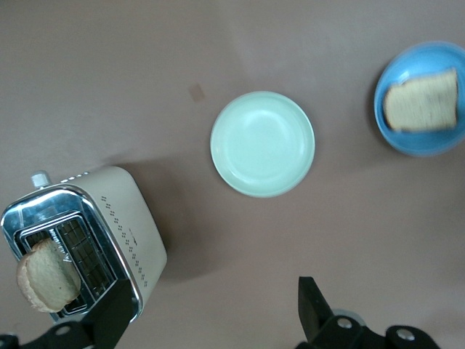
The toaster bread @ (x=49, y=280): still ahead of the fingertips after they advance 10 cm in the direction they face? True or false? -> true
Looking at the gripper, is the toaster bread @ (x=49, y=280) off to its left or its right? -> left
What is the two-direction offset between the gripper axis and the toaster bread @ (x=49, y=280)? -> left by 26.2 cm, down by 10.9 cm
